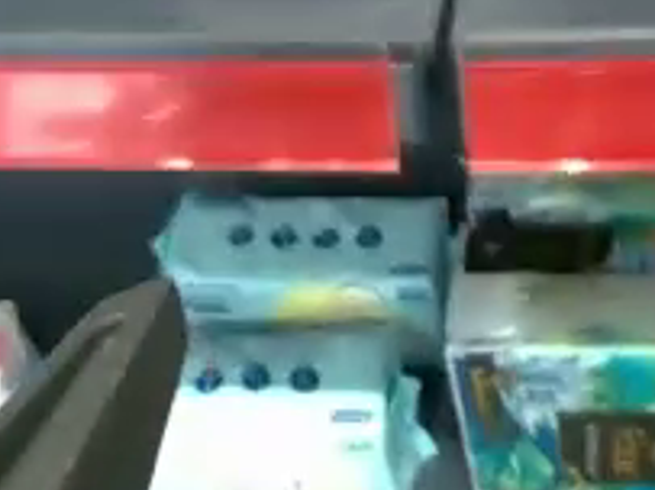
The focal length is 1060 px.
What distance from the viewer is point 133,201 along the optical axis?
0.92 m

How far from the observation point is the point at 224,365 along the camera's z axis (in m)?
0.72

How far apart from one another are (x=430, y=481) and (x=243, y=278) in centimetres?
20.0

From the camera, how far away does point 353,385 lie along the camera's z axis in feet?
2.23

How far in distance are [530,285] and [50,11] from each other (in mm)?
277

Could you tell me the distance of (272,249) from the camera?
79.7 cm

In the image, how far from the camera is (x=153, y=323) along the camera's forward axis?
0.406 feet

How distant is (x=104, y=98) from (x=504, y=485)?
1.209 ft

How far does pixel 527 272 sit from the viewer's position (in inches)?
22.79

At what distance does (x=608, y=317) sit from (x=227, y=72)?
0.833ft

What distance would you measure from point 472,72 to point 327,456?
1.200 ft

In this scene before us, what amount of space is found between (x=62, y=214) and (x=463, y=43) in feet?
2.04

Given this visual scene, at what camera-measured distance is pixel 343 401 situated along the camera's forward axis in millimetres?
672

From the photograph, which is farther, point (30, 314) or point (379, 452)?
point (30, 314)

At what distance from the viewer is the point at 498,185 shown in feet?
2.10

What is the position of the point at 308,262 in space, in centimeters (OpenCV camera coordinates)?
(-1.0, 1.4, 78.2)

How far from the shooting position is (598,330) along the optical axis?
545mm

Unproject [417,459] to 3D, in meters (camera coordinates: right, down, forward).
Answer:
(0.064, 0.149, 0.725)

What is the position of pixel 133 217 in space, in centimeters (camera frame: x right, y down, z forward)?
(-15.4, -2.0, 92.4)
